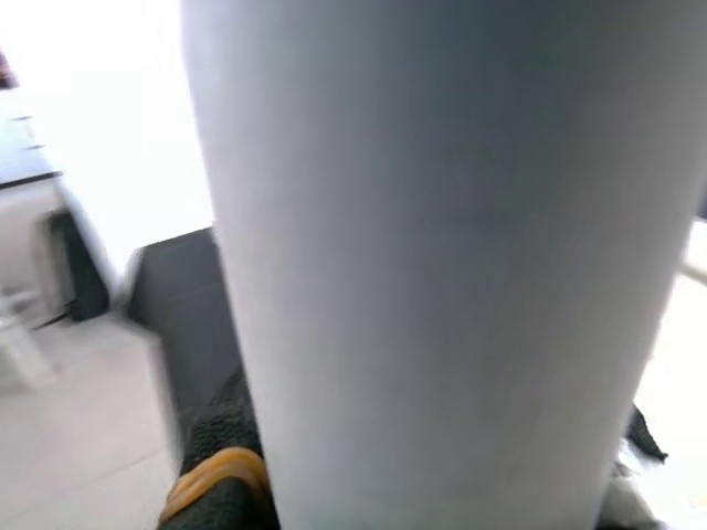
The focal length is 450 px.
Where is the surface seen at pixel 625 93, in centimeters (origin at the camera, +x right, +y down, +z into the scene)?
(2.6, -1.6, 4.3)

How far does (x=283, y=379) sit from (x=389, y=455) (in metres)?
0.02

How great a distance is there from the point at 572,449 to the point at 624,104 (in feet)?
0.15

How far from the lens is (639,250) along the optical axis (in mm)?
50

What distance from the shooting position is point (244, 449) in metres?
0.07

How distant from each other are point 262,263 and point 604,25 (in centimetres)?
4.2

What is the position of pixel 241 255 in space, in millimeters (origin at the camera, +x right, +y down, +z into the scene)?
(-15, -1, 56)

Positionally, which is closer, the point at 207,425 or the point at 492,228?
the point at 492,228

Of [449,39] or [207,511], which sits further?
[207,511]

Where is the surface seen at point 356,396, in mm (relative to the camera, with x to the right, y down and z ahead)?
(0, 17, 58)

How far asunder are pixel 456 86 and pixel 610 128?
1.6 centimetres

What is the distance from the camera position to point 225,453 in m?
0.07

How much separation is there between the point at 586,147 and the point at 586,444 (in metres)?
0.04

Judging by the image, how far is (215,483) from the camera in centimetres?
6.6

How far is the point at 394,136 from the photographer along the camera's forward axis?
0.147 ft

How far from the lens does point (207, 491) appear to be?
0.07 metres

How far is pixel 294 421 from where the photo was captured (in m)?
0.06

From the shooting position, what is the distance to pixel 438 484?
63 mm

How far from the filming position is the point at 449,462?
0.06 metres

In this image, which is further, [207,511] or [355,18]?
[207,511]
